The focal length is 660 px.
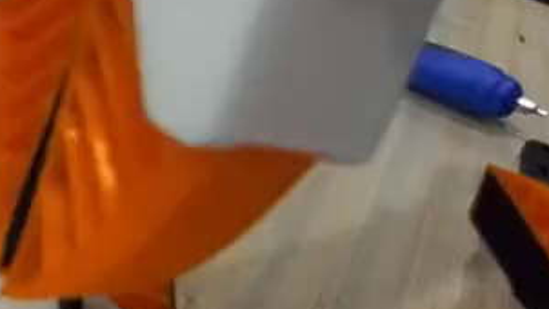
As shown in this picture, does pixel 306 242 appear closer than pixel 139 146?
No

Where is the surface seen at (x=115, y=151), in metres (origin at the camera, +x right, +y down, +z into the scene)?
(-0.026, 0.000, 0.107)

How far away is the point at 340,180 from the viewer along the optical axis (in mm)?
489

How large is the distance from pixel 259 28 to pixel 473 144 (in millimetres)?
527

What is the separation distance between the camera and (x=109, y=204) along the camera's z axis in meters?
0.107

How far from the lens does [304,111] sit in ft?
0.304

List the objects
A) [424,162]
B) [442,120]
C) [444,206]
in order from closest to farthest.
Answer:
1. [444,206]
2. [424,162]
3. [442,120]

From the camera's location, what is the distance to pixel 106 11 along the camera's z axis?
114 mm

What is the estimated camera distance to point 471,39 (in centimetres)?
76.5

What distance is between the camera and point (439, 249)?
45.7 centimetres

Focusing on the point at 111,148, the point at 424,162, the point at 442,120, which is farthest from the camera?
the point at 442,120

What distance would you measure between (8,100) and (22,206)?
1.01 inches

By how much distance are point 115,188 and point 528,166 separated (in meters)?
0.510

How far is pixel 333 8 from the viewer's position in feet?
0.287

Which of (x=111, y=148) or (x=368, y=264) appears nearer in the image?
(x=111, y=148)

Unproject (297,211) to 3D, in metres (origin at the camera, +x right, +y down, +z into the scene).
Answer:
(0.014, 0.038, 0.447)

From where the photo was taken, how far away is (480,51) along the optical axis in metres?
0.742

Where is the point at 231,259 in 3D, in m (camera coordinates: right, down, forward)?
(-0.026, 0.062, 0.396)

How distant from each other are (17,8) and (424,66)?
1.636ft

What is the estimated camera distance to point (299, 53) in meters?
0.087
